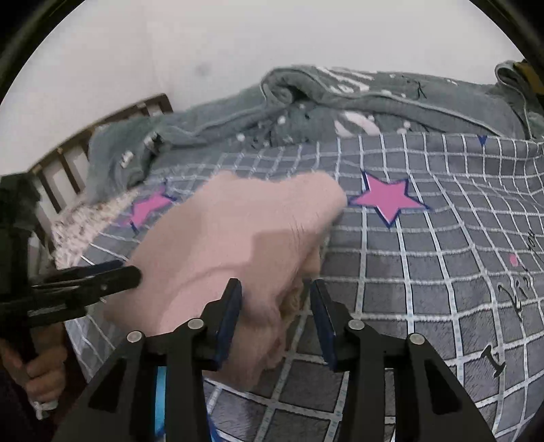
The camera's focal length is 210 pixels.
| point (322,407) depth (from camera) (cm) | 9.5 |
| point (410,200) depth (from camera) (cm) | 24.7 |
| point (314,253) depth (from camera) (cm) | 16.6 |
